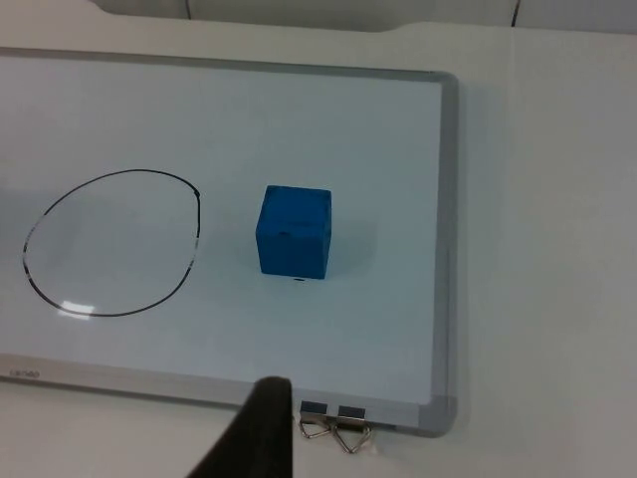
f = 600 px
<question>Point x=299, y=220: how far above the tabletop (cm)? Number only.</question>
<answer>5.4</answer>
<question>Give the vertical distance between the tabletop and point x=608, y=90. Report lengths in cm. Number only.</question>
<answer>0.0</answer>
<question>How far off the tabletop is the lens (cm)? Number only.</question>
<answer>37.6</answer>
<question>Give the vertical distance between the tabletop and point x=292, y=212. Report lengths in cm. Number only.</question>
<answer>5.4</answer>
